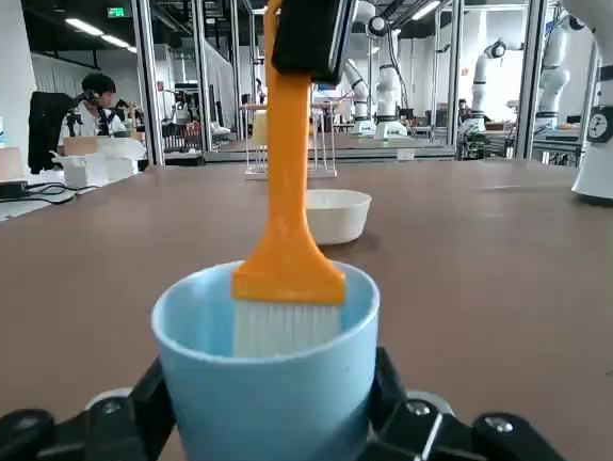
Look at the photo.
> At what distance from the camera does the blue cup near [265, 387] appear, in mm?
It's roughly 102 mm from the lens.
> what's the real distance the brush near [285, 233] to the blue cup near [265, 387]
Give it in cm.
It's about 4.7 cm.
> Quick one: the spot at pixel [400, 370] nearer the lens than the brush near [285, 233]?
no
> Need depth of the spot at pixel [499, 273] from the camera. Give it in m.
It's roughly 0.374 m from the lens.
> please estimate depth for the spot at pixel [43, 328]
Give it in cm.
Depth: 29.4 cm.
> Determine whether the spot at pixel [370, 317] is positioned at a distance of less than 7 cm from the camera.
no
